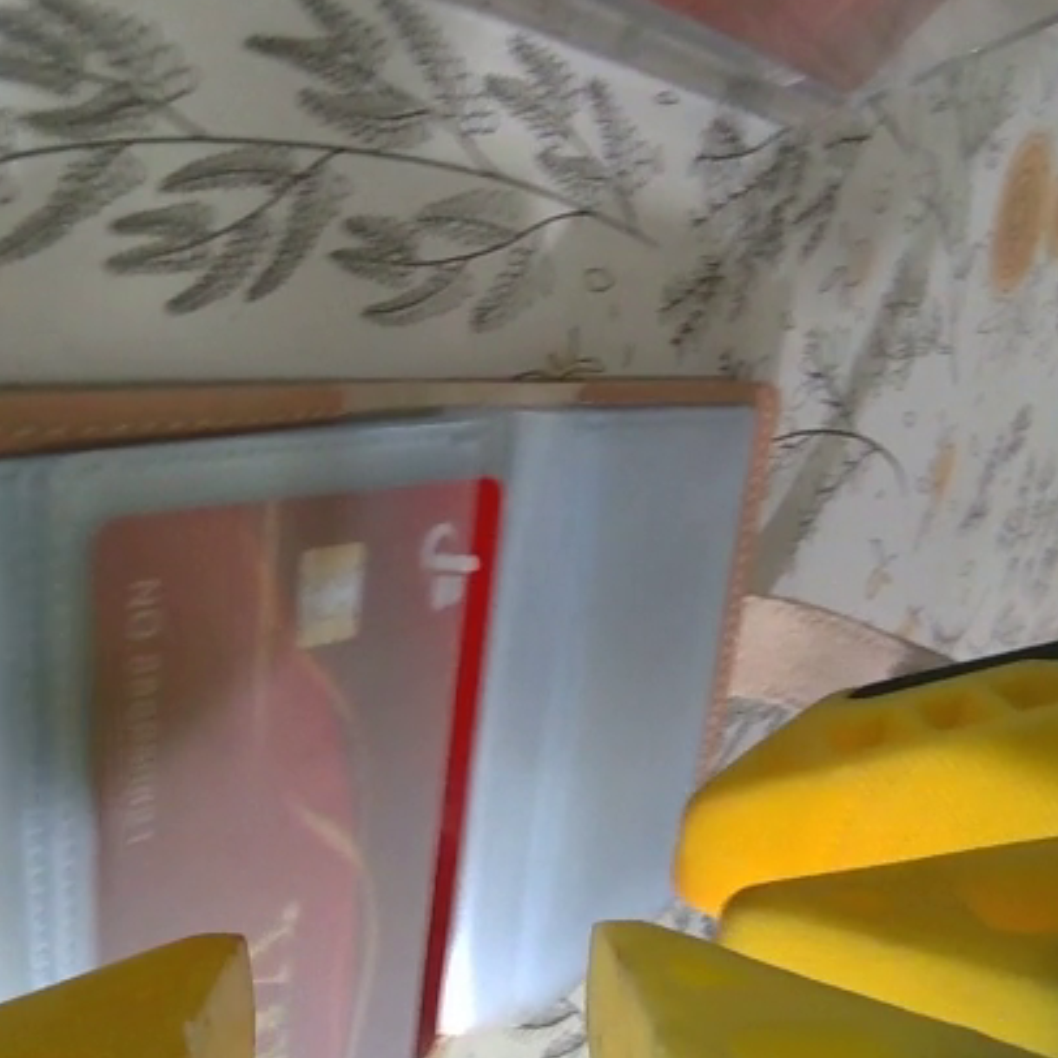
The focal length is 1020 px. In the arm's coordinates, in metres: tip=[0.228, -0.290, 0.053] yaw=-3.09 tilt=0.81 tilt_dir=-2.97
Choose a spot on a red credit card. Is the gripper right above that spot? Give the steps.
Red credit card: pixel (285, 644)
Spot straight below the gripper: (248, 865)
Gap right in the image ≈ 0.007 m
Gap up in the image ≈ 0.024 m
Image right, in the arm's axes = (cos(yaw), sin(yaw)) = (cos(-3.09), sin(-3.09)) = (-0.999, -0.052)
Image up, in the arm's axes = (-sin(yaw), cos(yaw)) = (0.052, -0.999)
Move = gap right * image right + gap up * image up = 0.007 * (-0.999, -0.052) + 0.024 * (0.052, -0.999) = (-0.006, -0.024) m
New position = tip + move = (0.228, -0.290) + (-0.006, -0.024) = (0.222, -0.314) m
Length of the move = sqrt((-0.006)^2 + (-0.024)^2) = 0.025 m
Lined up (within 0.02 m)? 0.025 >= 0.02, so no
